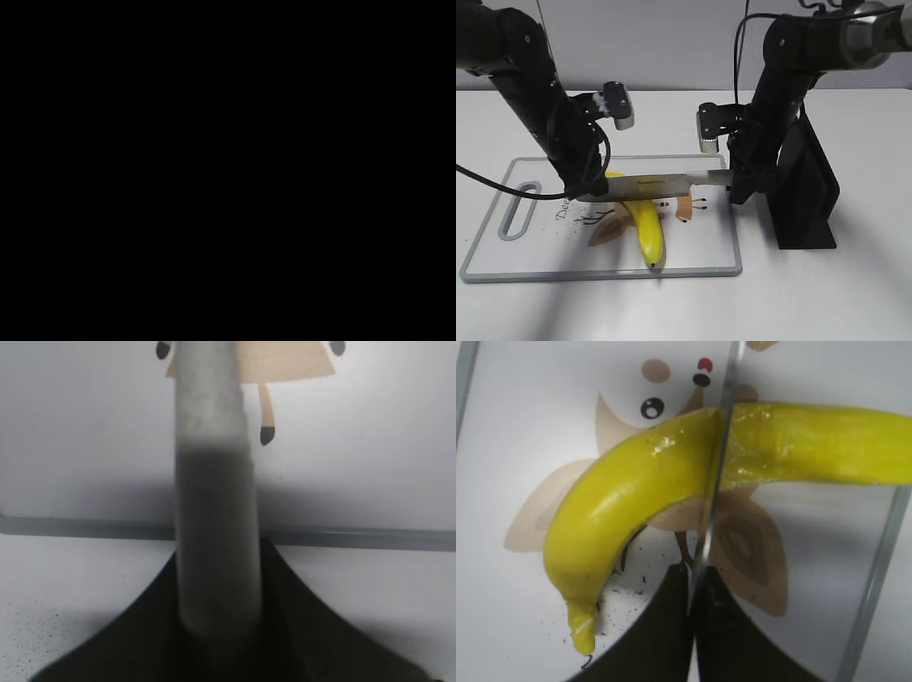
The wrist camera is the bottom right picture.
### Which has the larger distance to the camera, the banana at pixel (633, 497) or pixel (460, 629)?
Looks like pixel (460, 629).

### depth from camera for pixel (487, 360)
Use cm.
Roughly 15.2 centimeters from the viewpoint.

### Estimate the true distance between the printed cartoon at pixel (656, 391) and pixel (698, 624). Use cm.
It comes to 10.1 centimeters.

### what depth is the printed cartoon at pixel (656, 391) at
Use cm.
I'd say 15.6 centimeters.

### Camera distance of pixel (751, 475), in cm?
Its depth is about 13.5 centimeters.

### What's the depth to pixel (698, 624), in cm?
Roughly 10.5 centimeters from the viewpoint.

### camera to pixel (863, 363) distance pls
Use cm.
Around 15.8 centimeters.

